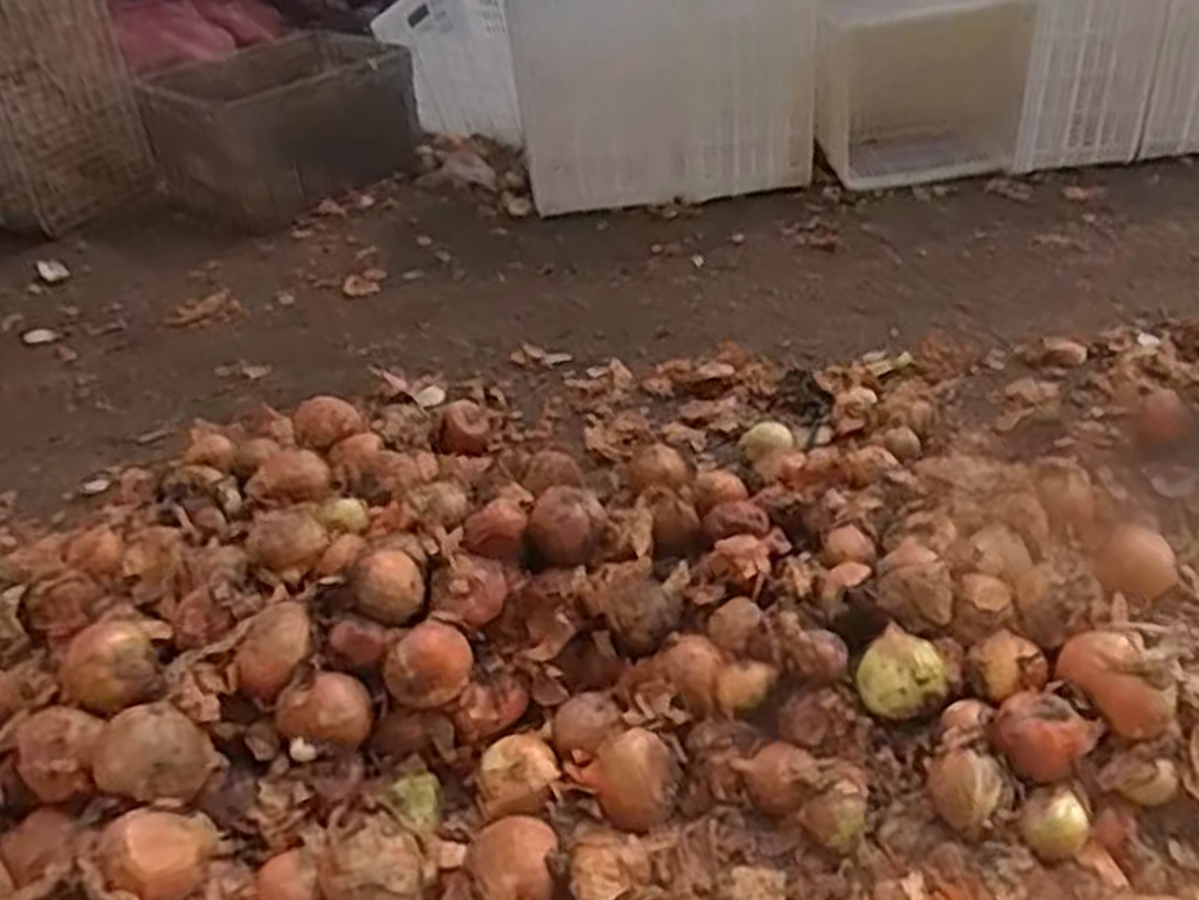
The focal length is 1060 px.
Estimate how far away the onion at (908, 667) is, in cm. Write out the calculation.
Edge pixels: (894, 624), (894, 722)
Actual span ≈ 9.0 cm
Apparent span = 722 - 624 = 98 px
Depth = focal length · actual span / apparent span = 1060 · 9.0 / 98 = 97.3 cm
